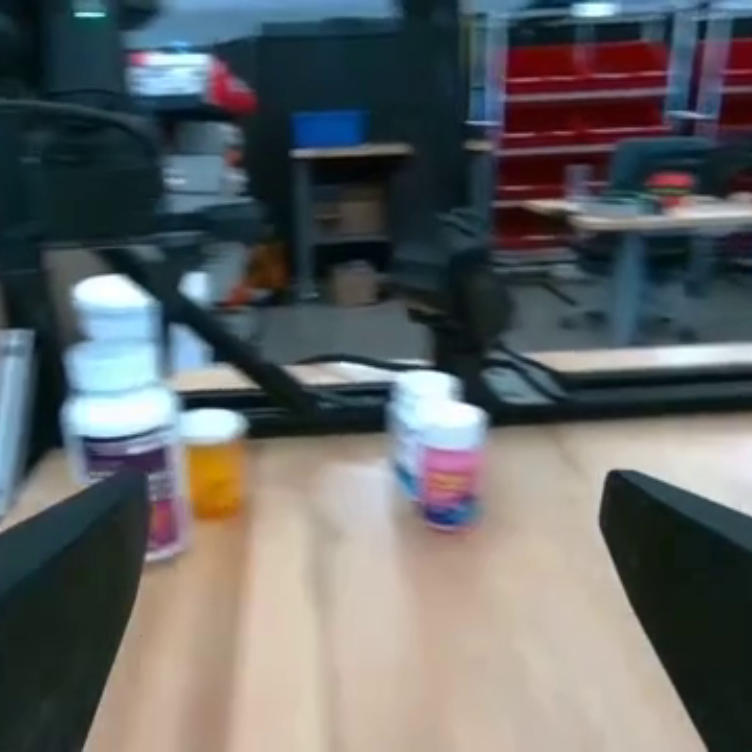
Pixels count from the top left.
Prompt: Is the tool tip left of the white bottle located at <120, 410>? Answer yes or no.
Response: no

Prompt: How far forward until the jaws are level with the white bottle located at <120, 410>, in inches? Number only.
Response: 10.3

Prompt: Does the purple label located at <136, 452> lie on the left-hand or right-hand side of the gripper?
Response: left

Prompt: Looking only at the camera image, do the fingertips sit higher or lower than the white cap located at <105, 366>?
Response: lower

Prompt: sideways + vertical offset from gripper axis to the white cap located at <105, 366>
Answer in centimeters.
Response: left 12.8; down 7.3

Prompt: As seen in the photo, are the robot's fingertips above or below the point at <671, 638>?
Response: above

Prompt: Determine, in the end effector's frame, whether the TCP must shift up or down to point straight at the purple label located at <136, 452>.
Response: down

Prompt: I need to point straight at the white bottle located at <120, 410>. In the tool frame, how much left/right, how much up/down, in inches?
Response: left 4.7; down 3.8

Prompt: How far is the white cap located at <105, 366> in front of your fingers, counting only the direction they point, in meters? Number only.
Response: 0.268

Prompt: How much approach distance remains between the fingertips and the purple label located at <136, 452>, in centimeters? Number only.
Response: 25.9

